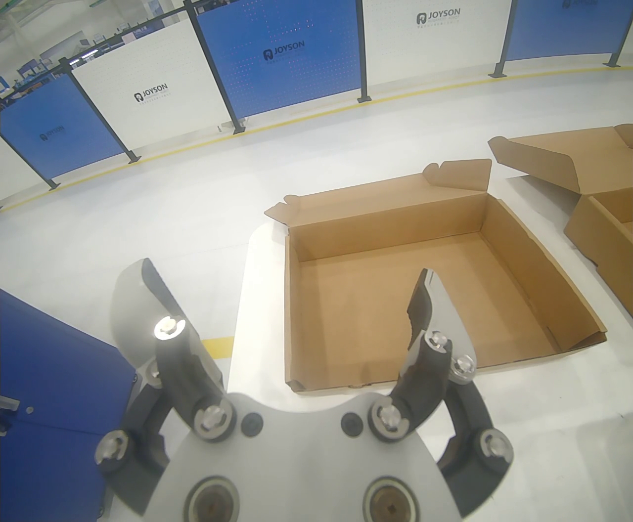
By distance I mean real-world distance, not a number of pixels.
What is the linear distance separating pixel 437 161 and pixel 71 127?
4.305 metres

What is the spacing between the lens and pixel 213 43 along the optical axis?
226.2 centimetres

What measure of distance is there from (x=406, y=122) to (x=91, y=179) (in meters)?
4.133

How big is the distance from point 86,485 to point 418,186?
153.4 centimetres

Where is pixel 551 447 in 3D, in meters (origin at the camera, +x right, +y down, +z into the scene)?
(0.243, 0.186, 0.206)

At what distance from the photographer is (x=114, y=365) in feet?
3.367

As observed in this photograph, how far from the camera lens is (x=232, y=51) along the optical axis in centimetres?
232.9

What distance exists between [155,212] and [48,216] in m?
1.923

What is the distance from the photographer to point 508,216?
31.4cm

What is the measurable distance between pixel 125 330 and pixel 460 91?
3.416 meters

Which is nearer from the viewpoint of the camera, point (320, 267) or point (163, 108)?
point (320, 267)

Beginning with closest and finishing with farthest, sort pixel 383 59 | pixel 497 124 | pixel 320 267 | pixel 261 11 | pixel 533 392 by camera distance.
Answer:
pixel 533 392 → pixel 320 267 → pixel 497 124 → pixel 261 11 → pixel 383 59

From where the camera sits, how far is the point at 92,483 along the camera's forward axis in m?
0.810

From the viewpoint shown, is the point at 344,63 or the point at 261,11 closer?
the point at 261,11

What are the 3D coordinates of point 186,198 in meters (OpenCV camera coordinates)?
(-1.139, -0.588, 2.205)

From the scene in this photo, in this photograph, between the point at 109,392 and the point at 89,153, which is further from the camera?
the point at 89,153

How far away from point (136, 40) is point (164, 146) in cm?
122.7

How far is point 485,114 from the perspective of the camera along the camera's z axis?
2.007 metres

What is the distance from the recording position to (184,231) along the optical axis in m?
1.885

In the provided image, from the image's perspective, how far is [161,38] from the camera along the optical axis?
7.266ft

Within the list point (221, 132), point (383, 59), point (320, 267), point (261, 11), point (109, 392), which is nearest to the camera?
point (320, 267)

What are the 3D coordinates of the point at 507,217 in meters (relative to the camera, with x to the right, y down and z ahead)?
(0.277, -0.061, 0.316)

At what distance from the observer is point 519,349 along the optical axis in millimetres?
265
